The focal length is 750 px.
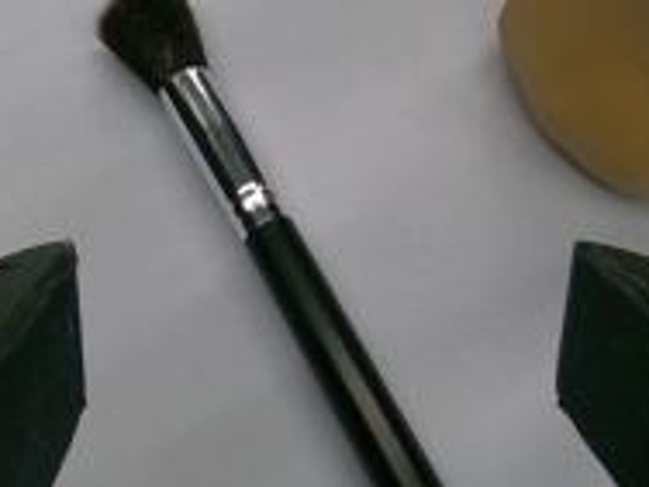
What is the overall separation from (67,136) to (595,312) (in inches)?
5.40

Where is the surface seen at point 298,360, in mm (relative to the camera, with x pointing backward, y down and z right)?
(-161, 25, -6)

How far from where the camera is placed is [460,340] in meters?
0.16

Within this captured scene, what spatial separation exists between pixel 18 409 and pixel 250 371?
87 millimetres

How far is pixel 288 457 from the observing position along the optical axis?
0.500ft

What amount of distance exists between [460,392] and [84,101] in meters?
0.12

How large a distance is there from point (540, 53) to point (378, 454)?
0.297 ft

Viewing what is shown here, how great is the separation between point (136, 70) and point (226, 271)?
0.191ft

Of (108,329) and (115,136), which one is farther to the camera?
(115,136)

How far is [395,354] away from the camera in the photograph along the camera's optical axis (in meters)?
0.16

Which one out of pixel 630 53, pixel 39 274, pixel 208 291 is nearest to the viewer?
pixel 39 274

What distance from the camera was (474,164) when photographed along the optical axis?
0.18 meters

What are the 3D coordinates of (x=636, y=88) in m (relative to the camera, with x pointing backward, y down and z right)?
(-0.150, -0.030, 0.059)

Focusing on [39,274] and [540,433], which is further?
[540,433]

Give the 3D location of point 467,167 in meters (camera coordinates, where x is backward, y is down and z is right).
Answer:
(-0.181, -0.018, 0.033)

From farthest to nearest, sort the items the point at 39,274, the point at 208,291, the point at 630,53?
1. the point at 208,291
2. the point at 630,53
3. the point at 39,274

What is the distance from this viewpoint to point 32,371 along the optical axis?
0.261 feet

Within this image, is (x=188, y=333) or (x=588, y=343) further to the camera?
(x=188, y=333)

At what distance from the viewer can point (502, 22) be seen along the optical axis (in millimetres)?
178

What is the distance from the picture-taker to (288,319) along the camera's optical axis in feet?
0.52

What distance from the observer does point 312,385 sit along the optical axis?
0.521ft

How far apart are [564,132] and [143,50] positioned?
0.10 metres

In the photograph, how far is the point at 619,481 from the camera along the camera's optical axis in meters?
0.09
